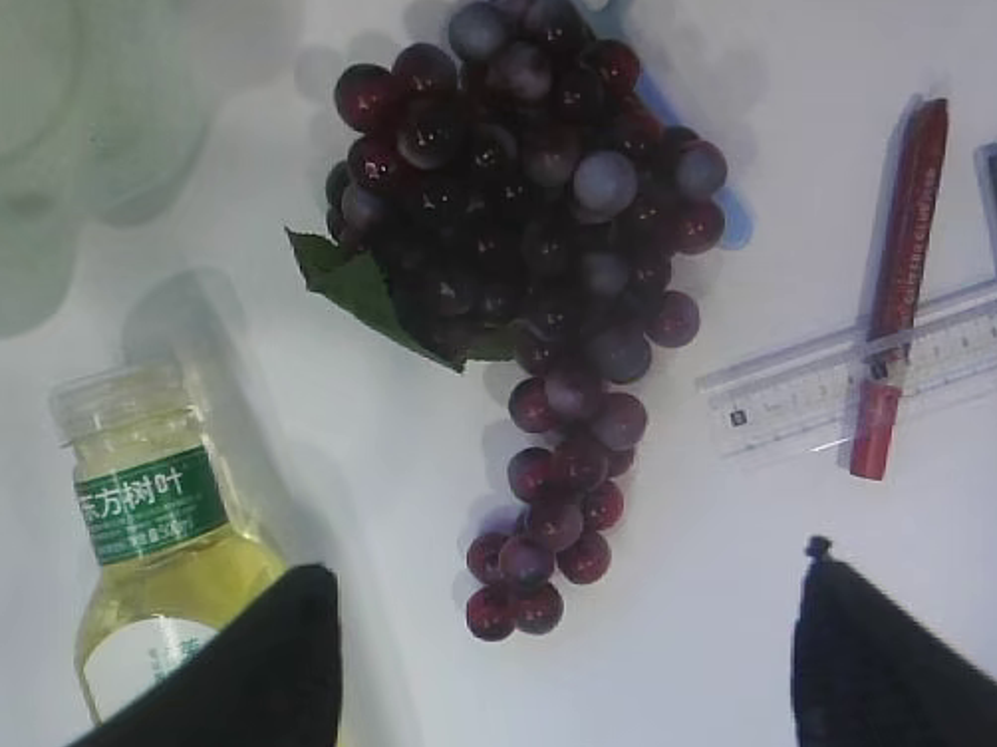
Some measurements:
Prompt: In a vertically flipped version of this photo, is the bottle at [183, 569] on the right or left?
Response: left

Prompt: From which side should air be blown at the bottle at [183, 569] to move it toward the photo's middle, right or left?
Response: left

